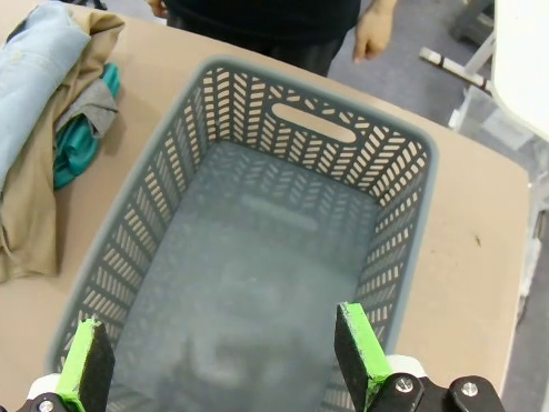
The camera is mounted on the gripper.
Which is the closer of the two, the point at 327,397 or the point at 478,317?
The point at 327,397.
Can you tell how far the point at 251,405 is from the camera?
About 34.0 cm.
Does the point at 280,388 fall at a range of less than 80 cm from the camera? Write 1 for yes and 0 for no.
1
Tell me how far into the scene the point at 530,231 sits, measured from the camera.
About 140.8 cm.
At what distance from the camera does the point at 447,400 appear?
About 8.6 cm.
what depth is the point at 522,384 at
About 119.2 cm.
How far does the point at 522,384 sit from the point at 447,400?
About 153.4 cm.
